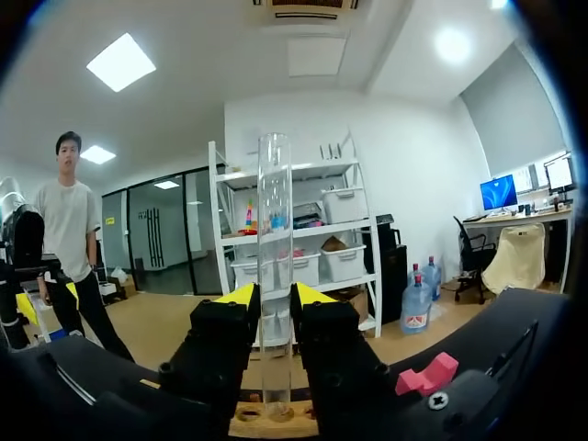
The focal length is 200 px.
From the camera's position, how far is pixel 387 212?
1805 millimetres

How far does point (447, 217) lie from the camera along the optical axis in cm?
171.7

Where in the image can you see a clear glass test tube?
[274, 229]

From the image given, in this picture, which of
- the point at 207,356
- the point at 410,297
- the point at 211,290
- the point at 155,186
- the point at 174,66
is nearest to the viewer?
the point at 207,356

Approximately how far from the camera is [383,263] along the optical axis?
56.71 inches

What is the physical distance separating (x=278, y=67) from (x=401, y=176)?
1.728m

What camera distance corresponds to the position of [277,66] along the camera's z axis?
1.522 m

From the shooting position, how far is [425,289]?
111.5 centimetres

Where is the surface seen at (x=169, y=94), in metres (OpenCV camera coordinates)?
(-1.298, -1.395, 1.662)

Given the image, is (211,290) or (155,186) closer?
(211,290)

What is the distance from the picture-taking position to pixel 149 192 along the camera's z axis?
10.892ft

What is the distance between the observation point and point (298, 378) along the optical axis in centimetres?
92.8

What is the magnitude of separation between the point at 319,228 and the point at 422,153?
66.24 inches

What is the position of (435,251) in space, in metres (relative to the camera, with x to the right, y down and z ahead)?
(1.808, 0.440, 1.725)

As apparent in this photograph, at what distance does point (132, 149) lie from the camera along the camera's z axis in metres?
2.604

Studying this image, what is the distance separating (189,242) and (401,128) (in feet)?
12.032

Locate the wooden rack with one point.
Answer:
(276, 420)

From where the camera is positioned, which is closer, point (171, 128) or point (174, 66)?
point (174, 66)

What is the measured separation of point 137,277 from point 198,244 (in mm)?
1811
